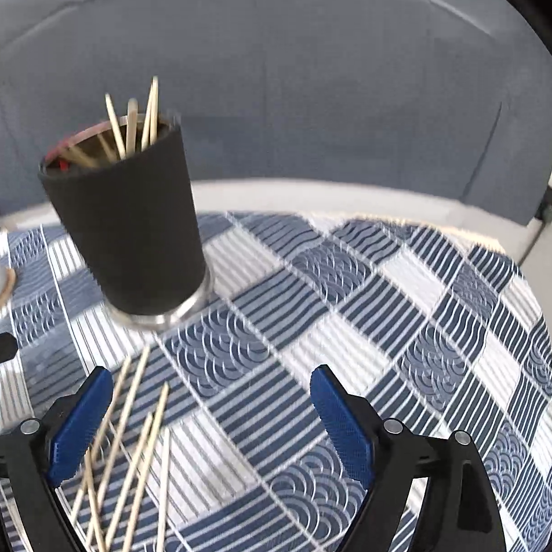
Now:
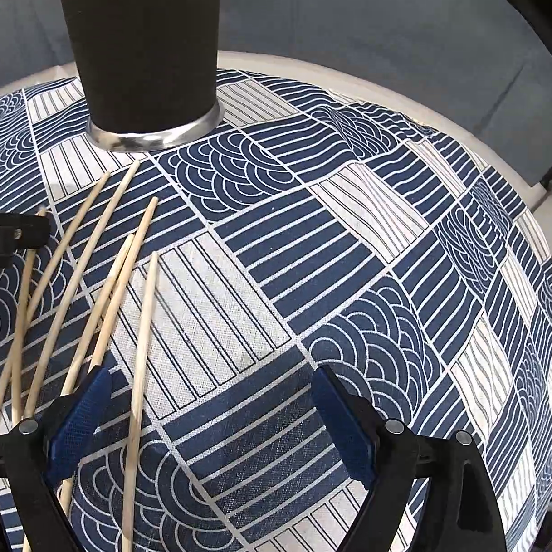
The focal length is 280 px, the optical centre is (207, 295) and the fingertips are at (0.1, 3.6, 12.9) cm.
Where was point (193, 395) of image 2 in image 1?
[195, 514]
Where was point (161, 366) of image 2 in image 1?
[176, 499]
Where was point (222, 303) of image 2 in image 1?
[212, 460]
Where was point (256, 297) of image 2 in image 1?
[235, 457]
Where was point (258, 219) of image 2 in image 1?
[239, 394]
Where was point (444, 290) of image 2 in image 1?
[400, 416]
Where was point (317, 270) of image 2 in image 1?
[281, 430]
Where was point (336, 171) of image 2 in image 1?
[306, 332]
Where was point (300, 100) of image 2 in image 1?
[282, 245]
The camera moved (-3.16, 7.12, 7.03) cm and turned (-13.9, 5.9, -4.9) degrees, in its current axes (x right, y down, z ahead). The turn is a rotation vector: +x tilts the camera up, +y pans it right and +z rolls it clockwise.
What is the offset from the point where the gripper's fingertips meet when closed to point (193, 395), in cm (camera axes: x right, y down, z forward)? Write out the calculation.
Match in image 1: (195, 514)
Lens distortion: too large to triangulate
Depth by eye ≈ 11.7 cm
Right of the camera ≈ -0.6 cm
Down from the camera ≈ 4.4 cm
From the fingertips = (right, down, depth) − fingertips = (-0.6, 4.4, 11.7) − (0.1, 3.6, 12.9) = (-0.7, 0.8, -1.2) cm
If I closed now, would that point be between the fingertips? yes
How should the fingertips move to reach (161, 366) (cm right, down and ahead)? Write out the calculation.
Match in image 1: (176, 499)
Lens distortion: too large to triangulate
Depth by eye ≈ 12.1 cm
Right of the camera ≈ -2.1 cm
Down from the camera ≈ 3.2 cm
From the fingertips = (right, down, depth) − fingertips = (-2.1, 3.2, 12.1) − (0.1, 3.6, 12.9) = (-2.2, -0.4, -0.8) cm
If I closed now, would that point be between the fingertips? maybe
